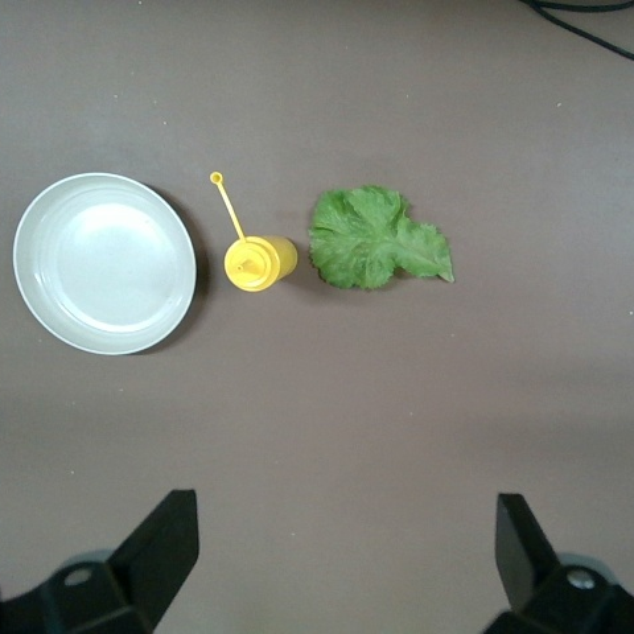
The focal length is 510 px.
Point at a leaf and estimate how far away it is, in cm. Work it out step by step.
Location: (362, 231)
Edge pixels: (310, 243), (438, 230)
Size in the image = √((438 - 310)² + (243 - 230)²) = 129 px
Physical size ≈ 14.3 cm
Distance from the camera = focal length · physical size / size in the image = 510 · 14.3 / 129 = 56.5 cm
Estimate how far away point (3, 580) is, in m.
0.637
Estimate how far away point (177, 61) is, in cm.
54.5
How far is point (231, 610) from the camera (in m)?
0.648
